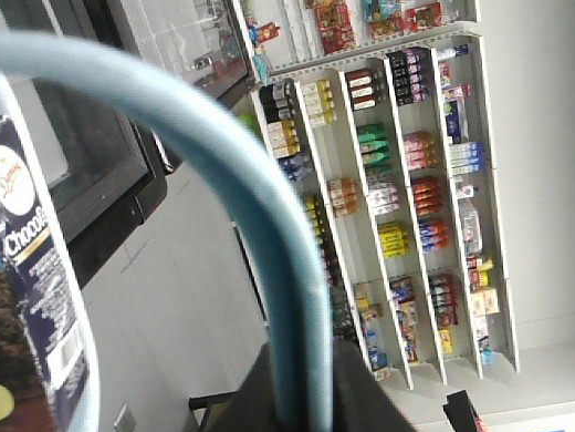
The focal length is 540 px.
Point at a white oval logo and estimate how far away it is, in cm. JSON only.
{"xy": [12, 185], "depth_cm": 21.7}
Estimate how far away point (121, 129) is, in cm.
69.4
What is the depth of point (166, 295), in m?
2.726
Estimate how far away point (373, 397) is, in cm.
8.8
